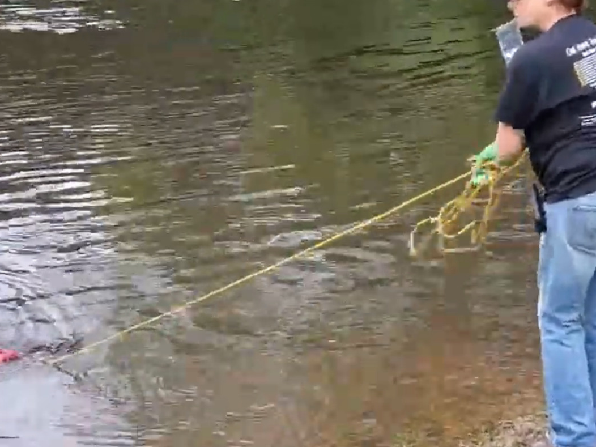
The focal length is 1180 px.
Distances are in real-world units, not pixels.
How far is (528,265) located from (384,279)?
0.92m

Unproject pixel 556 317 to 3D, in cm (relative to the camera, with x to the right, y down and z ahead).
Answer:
(102, 37, 465)

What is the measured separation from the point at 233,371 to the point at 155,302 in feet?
3.82

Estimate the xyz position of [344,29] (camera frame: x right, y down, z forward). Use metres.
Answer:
(0.65, -2.71, 16.62)

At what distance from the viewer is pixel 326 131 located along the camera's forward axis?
36.2ft

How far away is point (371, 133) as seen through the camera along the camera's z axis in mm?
10826

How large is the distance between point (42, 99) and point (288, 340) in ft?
24.1

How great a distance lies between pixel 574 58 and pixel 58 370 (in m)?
3.34

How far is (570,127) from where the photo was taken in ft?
14.5

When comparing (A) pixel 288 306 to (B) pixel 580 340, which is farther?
(A) pixel 288 306

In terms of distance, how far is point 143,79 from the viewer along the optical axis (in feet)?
45.7

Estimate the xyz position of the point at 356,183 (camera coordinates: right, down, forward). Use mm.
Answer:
(459, -313, 9355)

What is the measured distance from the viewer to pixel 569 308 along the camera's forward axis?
4614 millimetres

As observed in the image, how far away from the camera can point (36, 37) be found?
16.9 m

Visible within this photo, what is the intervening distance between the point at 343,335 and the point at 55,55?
32.9ft

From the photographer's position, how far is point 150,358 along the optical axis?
637 cm

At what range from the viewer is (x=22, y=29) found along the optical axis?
17557mm

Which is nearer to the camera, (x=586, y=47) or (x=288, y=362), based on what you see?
(x=586, y=47)

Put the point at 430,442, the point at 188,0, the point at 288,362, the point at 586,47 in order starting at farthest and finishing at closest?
the point at 188,0 > the point at 288,362 > the point at 430,442 > the point at 586,47

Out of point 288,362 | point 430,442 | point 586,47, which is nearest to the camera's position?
point 586,47

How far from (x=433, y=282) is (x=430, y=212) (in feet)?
4.71

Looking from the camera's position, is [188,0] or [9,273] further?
[188,0]

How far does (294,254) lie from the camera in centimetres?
786
